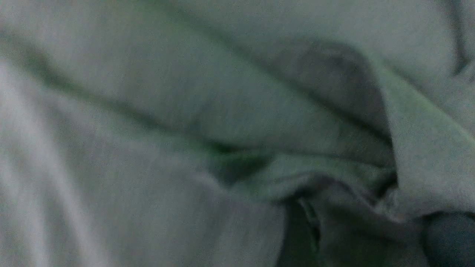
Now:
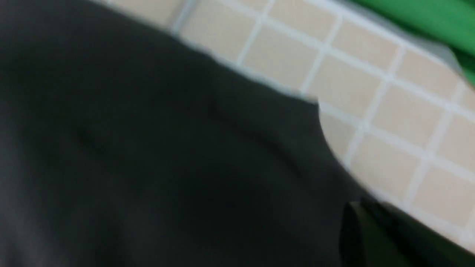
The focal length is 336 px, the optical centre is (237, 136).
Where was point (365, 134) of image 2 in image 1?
out of view
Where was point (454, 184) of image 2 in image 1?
out of view
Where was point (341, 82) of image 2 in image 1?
out of view
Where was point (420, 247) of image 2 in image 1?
on the gripper
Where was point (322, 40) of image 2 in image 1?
out of view
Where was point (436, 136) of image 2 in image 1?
out of view
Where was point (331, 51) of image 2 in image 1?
out of view
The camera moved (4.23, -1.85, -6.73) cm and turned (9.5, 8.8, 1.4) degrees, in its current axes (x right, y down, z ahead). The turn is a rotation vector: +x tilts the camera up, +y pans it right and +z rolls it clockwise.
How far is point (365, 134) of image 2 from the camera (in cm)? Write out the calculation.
Same point in image 1: out of view, so can't triangulate
Estimated depth ≈ 22.3 cm
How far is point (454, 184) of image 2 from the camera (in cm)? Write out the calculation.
Same point in image 1: out of view, so can't triangulate
Estimated depth ≈ 22.1 cm
